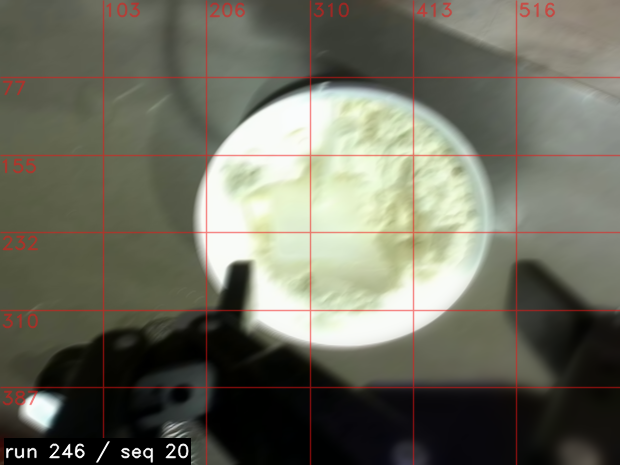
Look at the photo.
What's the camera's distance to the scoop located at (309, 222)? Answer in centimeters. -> ~26.8 cm
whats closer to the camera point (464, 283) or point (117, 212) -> point (464, 283)
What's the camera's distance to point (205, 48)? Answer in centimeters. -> ~28.8 cm
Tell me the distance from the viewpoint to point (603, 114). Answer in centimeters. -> ~29.7 cm
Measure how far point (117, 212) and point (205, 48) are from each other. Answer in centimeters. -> ~13.5 cm
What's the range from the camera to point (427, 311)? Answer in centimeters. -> ~28.7 cm
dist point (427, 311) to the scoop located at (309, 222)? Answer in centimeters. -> ~9.1 cm
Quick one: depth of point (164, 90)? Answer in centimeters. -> ~30.0 cm
